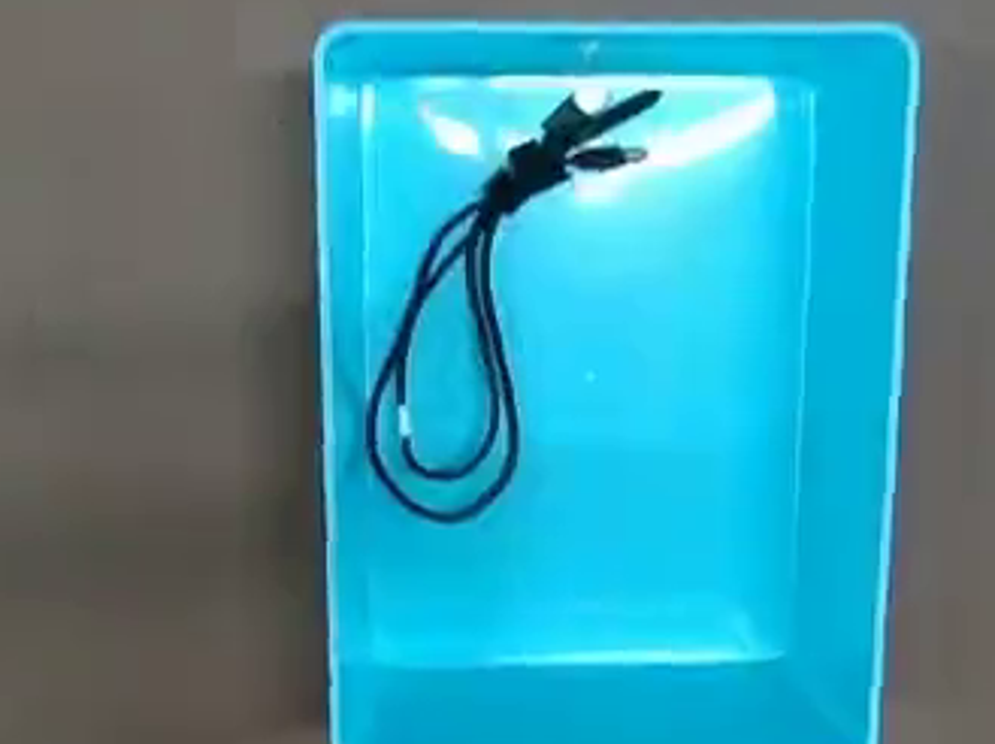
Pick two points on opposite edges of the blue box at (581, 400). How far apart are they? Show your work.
Real span ≈ 25.4 cm
Edges: (325, 400), (896, 400)
Span in the image = 896 - 325 = 571 px
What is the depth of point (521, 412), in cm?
58.2
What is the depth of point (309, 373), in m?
0.578
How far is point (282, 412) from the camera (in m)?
0.581
